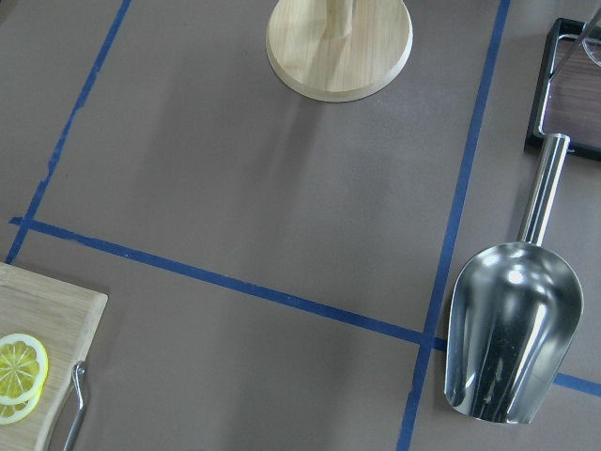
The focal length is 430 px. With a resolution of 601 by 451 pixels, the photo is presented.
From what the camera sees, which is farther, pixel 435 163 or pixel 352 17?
pixel 352 17

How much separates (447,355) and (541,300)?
3.39 inches

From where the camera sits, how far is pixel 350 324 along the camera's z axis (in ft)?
1.26

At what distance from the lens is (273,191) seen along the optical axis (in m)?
0.42

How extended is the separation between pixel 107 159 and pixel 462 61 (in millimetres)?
373

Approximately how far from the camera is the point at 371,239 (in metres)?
0.40

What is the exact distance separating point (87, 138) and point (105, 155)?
2.9 cm

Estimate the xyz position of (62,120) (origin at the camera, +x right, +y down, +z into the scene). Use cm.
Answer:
(-25.2, -10.9, 45.7)

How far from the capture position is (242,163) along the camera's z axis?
42.9 centimetres

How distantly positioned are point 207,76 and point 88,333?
0.911ft

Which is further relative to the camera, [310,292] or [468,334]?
[310,292]

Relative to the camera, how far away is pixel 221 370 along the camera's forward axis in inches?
15.07

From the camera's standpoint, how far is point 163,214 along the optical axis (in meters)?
0.42

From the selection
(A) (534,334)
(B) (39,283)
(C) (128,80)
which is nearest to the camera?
(A) (534,334)

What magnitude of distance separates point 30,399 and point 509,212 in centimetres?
45.4

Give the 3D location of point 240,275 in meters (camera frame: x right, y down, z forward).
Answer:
(-0.056, 0.048, 0.402)

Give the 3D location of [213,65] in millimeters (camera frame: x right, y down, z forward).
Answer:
(-93, -168, 460)

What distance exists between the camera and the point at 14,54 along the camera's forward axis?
0.48m

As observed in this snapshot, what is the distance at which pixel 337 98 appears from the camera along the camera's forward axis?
0.43m

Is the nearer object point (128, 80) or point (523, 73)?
point (523, 73)

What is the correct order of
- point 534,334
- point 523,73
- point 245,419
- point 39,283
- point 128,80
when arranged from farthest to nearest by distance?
1. point 128,80
2. point 523,73
3. point 39,283
4. point 245,419
5. point 534,334

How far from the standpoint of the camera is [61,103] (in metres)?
0.46

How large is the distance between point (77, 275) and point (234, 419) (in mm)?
200
